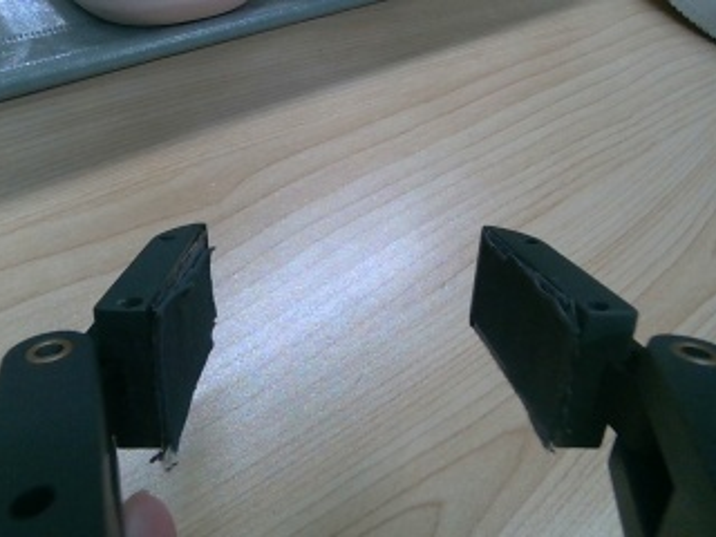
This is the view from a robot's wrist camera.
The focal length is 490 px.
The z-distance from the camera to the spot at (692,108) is 29.0 centimetres.
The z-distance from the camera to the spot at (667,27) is 33.2 centimetres.
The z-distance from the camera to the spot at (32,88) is 17.3 centimetres.
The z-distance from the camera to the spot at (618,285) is 20.6 centimetres.
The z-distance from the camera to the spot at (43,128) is 16.7 centimetres.
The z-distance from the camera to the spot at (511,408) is 16.4 centimetres.
